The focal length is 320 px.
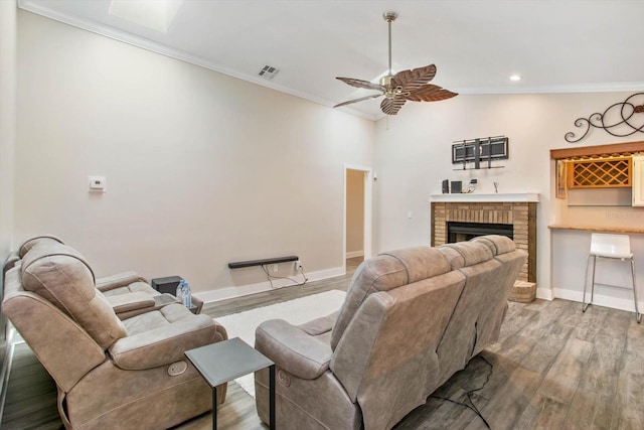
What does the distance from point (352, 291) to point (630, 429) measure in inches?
78.2

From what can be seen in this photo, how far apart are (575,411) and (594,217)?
4.07m

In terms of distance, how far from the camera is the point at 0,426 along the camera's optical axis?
1.87 m

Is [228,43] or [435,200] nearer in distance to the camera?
[228,43]

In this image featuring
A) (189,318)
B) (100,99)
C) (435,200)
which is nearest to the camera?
(189,318)

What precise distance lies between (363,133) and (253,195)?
2932 millimetres

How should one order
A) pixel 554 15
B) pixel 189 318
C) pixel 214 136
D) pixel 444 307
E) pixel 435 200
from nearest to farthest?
pixel 444 307, pixel 189 318, pixel 554 15, pixel 214 136, pixel 435 200

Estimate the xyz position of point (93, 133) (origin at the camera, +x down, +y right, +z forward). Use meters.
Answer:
(-0.88, -2.46, 3.43)

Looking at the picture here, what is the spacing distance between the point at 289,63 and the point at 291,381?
4.16 m

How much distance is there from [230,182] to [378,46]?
2693 millimetres

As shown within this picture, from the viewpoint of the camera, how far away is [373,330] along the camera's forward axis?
128 cm

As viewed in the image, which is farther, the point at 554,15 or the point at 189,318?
the point at 554,15

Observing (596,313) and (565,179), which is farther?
(565,179)

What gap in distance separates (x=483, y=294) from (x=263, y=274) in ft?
11.6

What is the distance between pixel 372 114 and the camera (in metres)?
6.57

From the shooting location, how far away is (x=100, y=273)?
3.51 m

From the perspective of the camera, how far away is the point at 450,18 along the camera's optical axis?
3234 millimetres

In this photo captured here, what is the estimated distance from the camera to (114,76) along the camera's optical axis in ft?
11.6

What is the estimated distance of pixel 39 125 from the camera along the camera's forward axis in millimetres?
3141

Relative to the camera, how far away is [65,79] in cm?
326

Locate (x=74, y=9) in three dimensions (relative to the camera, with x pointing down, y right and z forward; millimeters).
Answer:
(-2046, -2463, 3172)

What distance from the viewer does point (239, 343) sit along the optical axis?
1.58m

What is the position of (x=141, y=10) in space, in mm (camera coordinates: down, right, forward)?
(-2275, -2011, 3543)
